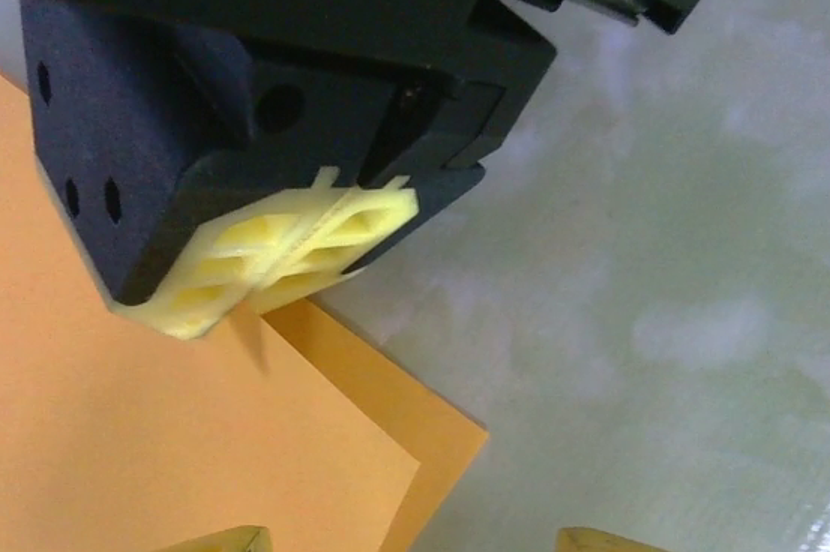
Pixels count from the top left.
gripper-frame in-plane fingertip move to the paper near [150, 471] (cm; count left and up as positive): [6.4, -2.6]
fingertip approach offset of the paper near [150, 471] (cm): 3.8
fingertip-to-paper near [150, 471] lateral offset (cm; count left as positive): 6.4
